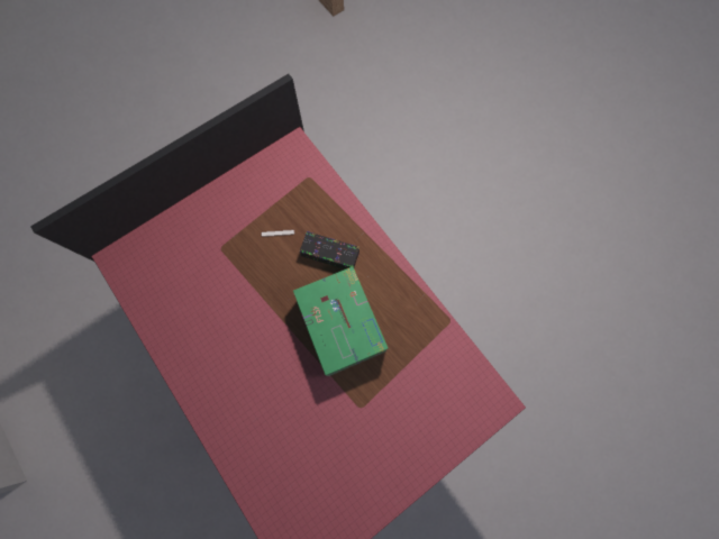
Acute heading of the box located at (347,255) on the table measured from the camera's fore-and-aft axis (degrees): 73 degrees
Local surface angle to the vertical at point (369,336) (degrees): 90 degrees
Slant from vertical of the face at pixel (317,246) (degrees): 90 degrees
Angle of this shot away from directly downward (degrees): 16 degrees
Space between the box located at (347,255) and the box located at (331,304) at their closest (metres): 0.012 m
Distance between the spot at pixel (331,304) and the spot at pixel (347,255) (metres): 0.148 m
